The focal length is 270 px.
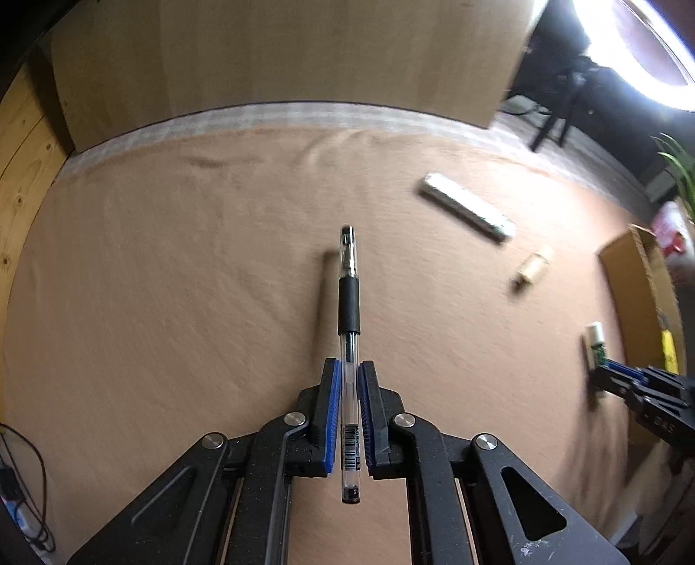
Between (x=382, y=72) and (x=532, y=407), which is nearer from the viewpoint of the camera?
(x=532, y=407)

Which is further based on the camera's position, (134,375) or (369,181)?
(369,181)

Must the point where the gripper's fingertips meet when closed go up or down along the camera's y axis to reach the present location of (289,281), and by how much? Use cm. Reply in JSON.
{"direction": "up", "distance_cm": 4.4}

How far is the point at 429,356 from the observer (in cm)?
16.0

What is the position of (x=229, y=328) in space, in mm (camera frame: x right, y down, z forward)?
(-72, 20, 149)

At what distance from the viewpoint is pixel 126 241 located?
0.16 m

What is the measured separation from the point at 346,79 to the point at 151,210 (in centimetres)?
23.7

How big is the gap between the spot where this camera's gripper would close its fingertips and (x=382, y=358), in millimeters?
32

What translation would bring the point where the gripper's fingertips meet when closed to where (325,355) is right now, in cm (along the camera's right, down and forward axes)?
(-1.4, -0.1, 2.2)

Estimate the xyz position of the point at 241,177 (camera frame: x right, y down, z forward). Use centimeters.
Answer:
(-8.7, -9.5, 18.7)

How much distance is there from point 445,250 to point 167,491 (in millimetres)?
206

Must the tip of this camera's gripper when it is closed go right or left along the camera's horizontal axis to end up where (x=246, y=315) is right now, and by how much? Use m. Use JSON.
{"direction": "left", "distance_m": 0.062}

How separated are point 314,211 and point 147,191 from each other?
0.16 m

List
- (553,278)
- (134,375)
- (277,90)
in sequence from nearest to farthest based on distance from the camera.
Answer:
(134,375) < (553,278) < (277,90)

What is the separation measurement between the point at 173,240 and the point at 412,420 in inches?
7.45

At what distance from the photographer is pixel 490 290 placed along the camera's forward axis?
0.18m

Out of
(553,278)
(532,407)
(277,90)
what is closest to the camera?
(532,407)

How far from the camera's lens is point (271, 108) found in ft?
0.75

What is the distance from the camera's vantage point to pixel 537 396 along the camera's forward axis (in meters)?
0.16

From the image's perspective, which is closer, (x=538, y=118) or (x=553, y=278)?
(x=553, y=278)

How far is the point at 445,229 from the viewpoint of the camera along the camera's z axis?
0.20 m

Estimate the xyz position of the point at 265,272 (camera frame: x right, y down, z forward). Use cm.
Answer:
(-5.4, -1.5, 16.4)

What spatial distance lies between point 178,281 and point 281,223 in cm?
8.3

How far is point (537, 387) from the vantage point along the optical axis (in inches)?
6.37

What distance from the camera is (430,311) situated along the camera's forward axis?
17.0 centimetres

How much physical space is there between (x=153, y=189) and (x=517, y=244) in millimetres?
329

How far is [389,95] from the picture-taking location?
243mm
